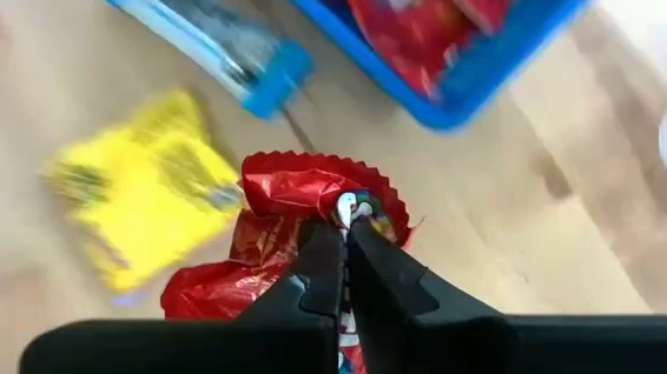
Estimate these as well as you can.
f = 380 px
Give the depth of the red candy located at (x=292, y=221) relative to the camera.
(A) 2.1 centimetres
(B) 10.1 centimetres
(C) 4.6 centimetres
B
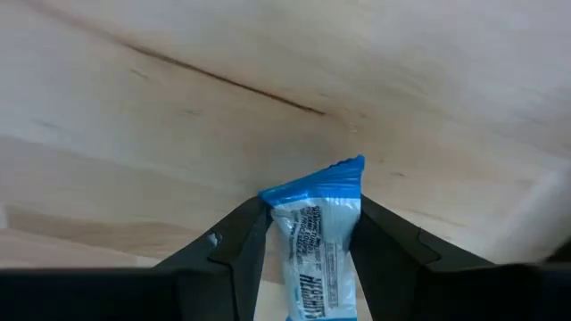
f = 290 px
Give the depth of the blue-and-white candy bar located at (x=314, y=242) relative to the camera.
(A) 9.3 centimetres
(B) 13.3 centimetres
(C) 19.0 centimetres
A
